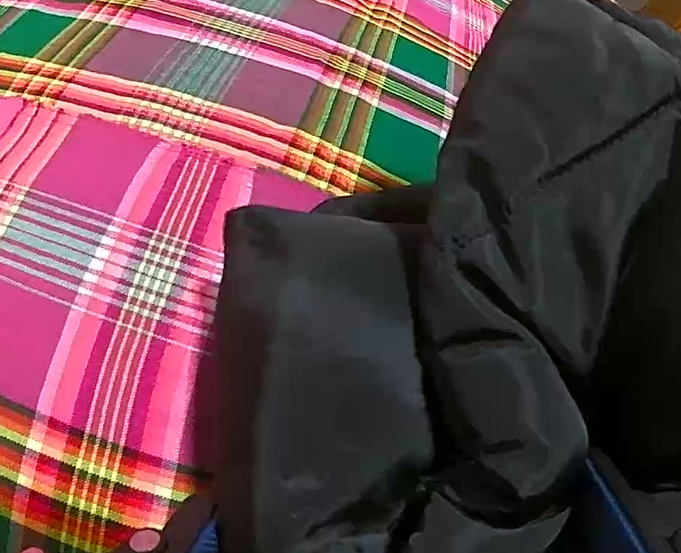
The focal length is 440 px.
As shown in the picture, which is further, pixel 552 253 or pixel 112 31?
pixel 112 31

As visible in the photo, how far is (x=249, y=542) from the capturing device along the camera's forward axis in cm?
7.5

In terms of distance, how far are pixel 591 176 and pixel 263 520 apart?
102mm

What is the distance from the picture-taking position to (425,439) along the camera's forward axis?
8.9 centimetres

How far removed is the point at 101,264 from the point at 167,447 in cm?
5.7

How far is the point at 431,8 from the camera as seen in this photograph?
0.890ft

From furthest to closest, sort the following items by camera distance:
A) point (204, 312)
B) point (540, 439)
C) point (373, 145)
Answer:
point (373, 145) > point (204, 312) > point (540, 439)

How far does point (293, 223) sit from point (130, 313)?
5.4 cm

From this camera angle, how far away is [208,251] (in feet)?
0.443

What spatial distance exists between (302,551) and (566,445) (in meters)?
0.061

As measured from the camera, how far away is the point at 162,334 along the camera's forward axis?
11.8 centimetres

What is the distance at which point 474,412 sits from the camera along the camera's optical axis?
8.5 cm

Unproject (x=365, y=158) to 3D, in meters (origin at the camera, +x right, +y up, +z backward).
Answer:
(0.009, 0.048, -0.175)

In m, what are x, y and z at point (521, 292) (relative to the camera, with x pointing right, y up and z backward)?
(0.038, -0.003, -0.087)

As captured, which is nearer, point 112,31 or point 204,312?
point 204,312

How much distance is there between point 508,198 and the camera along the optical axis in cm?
8.8

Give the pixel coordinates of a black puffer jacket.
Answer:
(602, 303)

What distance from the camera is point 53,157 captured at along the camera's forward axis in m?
0.130
